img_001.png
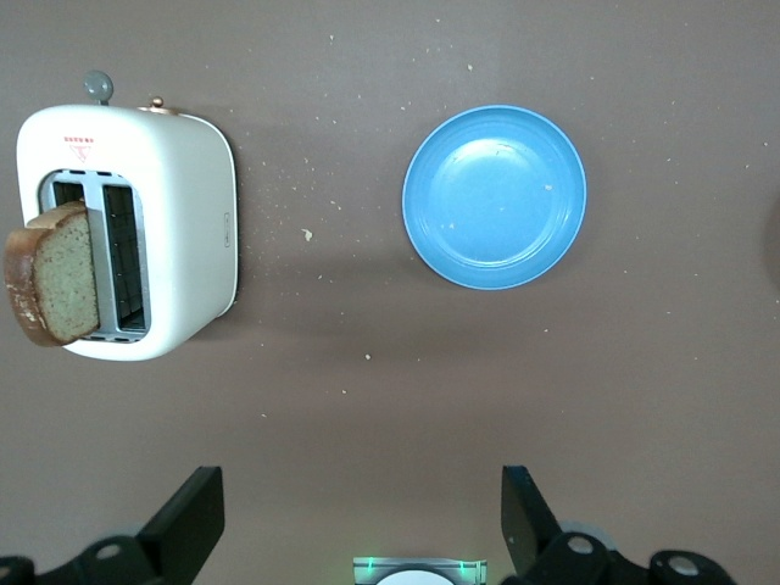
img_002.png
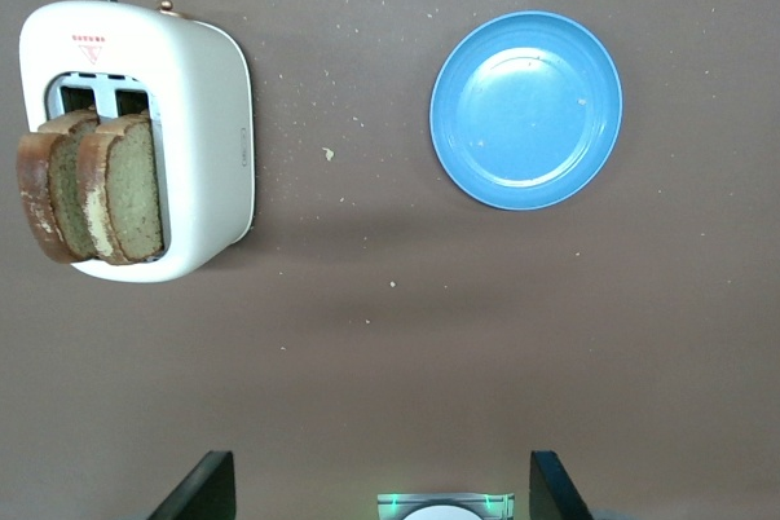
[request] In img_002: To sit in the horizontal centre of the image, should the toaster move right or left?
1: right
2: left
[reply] 1
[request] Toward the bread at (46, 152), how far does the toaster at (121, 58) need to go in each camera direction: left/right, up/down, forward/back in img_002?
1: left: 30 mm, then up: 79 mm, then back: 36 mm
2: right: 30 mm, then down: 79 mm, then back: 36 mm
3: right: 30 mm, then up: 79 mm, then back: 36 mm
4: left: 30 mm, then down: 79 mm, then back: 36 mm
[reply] 4
